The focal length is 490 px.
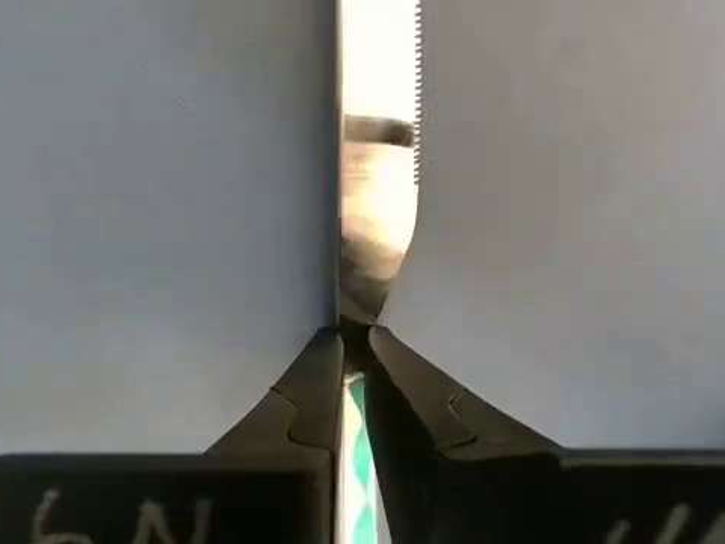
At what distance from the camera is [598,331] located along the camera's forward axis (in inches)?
4.88

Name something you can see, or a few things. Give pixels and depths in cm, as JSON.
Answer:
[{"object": "knife", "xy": [373, 166], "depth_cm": 9.4}]

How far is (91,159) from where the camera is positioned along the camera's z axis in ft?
0.282

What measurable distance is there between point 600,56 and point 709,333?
0.254ft

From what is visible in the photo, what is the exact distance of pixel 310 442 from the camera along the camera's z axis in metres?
0.060

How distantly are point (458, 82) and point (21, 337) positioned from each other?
0.103 metres

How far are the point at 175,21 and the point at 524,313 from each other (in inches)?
3.71

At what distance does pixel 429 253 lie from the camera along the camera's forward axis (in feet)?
0.351

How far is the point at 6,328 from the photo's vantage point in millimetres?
96

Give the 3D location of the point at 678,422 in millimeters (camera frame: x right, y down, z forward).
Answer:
(86, 41, 142)

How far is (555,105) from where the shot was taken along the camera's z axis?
3.88 inches

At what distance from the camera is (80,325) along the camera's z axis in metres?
0.099

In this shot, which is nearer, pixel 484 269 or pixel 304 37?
pixel 304 37

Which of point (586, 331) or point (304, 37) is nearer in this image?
point (304, 37)

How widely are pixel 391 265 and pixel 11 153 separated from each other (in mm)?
75

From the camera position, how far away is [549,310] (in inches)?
4.68

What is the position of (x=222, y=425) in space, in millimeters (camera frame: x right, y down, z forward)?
(-34, 37, 116)
